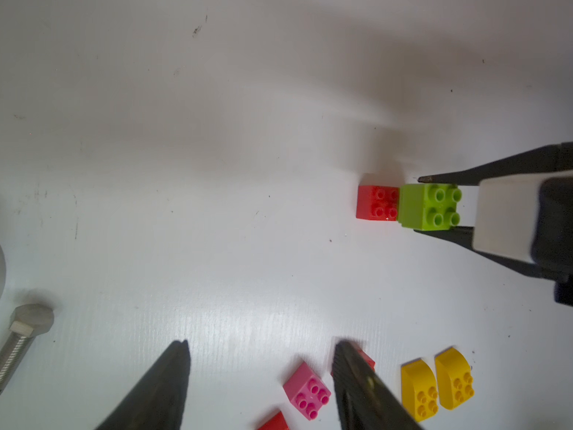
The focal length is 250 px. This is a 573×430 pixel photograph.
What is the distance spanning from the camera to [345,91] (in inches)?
9.78

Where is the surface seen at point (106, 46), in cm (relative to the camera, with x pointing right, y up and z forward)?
(-13.4, 11.7, 16.9)

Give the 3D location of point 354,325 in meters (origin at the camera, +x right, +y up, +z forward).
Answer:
(0.071, -0.111, 0.273)

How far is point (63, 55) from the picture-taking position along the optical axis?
0.521ft

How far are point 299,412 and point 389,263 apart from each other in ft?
0.57

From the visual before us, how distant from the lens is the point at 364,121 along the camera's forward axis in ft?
0.85

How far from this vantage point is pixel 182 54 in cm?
18.9

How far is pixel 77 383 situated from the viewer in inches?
6.92

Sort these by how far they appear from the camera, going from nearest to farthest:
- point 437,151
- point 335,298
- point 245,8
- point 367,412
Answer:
point 367,412, point 245,8, point 335,298, point 437,151

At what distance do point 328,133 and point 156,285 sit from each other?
20.2 cm

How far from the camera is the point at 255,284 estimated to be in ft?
0.74

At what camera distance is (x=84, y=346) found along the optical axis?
176mm

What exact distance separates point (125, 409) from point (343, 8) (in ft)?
1.02

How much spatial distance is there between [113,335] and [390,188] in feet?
0.90

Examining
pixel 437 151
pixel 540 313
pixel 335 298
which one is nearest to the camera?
pixel 335 298

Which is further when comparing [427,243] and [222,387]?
[427,243]

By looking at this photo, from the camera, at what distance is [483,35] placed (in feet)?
1.03

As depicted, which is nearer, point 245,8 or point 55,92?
point 55,92

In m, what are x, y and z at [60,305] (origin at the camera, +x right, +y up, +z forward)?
(-0.170, -0.063, 0.168)

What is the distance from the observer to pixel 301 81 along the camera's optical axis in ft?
0.76

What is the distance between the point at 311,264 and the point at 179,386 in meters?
0.18

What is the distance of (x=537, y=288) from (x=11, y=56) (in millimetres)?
628

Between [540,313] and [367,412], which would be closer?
[367,412]
